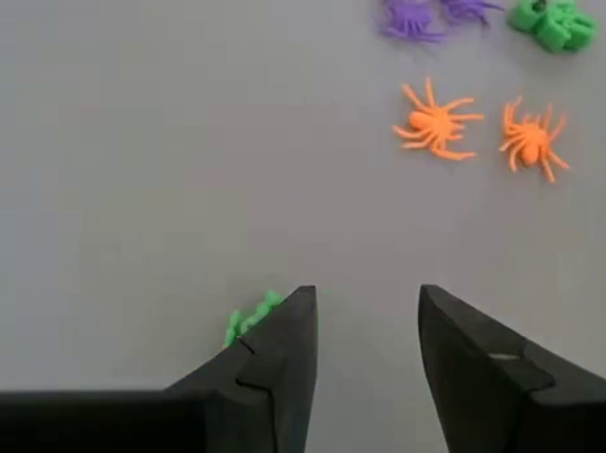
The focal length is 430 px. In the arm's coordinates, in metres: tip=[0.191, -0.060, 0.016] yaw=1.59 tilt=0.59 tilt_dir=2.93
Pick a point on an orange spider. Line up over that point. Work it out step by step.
Orange spider: pixel (431, 120)
Going straight down, the gripper lands at: (345, 312)
Error right in the image ≈ 0.033 m
Error up in the image ≈ 0.072 m
Image right, in the arm's axes = (cos(yaw), sin(yaw)) = (cos(1.59), sin(1.59)) = (-0.019, 1.000)
Image up, in the arm's axes = (-sin(yaw), cos(yaw)) = (-1.000, -0.019)
Move = error right × image right + error up × image up = 0.033 × (-0.019, 1.000) + 0.072 × (-1.000, -0.019) = (-0.073, 0.032) m
Target = tip + move = (0.191, -0.060) + (-0.073, 0.032) = (0.118, -0.028) m
Length of the move = √((-0.073)² + 0.032²) = 0.080 m
Already lined up (within 0.02 m)? 0.080 ≥ 0.02, so no
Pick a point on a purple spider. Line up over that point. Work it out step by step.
Purple spider: pixel (408, 20)
Going straight down, the gripper lands at: (345, 312)
Error right in the image ≈ 0.026 m
Error up in the image ≈ 0.118 m
Image right, in the arm's axes = (cos(yaw), sin(yaw)) = (cos(1.59), sin(1.59)) = (-0.019, 1.000)
Image up, in the arm's axes = (-sin(yaw), cos(yaw)) = (-1.000, -0.019)
Move = error right × image right + error up × image up = 0.026 × (-0.019, 1.000) + 0.118 × (-1.000, -0.019) = (-0.118, 0.024) m
Target = tip + move = (0.191, -0.060) + (-0.118, 0.024) = (0.073, -0.036) m
Length of the move = √((-0.118)² + 0.024²) = 0.120 m
Already lined up (within 0.02 m)? 0.120 ≥ 0.02, so no
